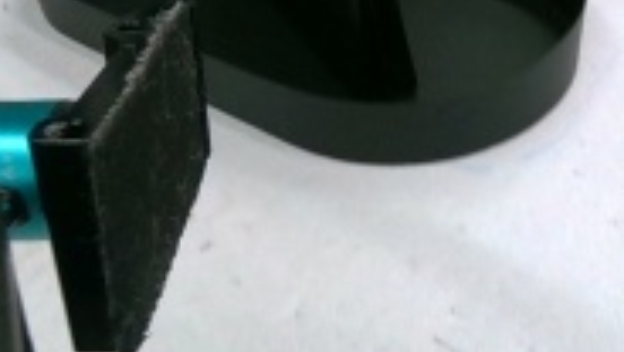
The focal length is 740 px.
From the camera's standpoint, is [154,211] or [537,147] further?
[537,147]

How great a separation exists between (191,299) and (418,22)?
16.9 centimetres

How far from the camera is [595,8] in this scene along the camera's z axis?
1.067 feet

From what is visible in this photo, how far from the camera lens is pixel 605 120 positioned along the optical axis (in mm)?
273

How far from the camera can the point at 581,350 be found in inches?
8.24

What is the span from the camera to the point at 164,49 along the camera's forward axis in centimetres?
9.8

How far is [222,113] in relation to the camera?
305 mm

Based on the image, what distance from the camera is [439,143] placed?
0.262 meters

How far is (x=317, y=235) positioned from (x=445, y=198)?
0.152 ft

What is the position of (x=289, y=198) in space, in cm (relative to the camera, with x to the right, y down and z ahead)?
(-0.7, 0.7, 26.7)

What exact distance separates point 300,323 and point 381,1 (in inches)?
4.40

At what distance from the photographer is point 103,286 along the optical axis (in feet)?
0.268

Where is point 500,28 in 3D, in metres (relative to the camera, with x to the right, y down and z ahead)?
(0.085, -0.067, 0.323)

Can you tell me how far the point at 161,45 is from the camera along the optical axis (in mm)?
97

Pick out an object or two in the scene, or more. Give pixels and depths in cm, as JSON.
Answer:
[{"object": "black oval tray", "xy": [493, 93], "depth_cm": 25.1}]

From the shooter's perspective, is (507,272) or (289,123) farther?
(289,123)

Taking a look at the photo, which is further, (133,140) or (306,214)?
(306,214)

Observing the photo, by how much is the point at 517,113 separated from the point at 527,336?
0.279ft
